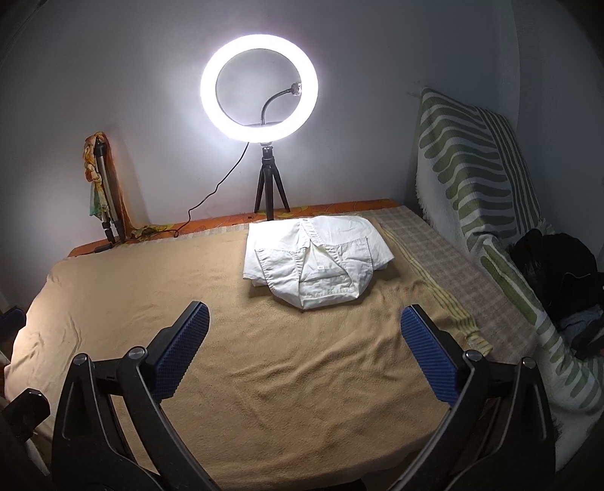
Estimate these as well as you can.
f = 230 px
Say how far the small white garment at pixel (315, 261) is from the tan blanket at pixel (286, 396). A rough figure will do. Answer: 25 centimetres.
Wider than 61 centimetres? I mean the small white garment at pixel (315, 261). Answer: No.
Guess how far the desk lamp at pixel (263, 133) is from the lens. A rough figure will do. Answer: 53 centimetres.
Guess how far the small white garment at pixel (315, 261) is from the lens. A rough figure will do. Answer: 43 centimetres.
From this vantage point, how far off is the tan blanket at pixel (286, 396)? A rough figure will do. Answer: 23 centimetres.
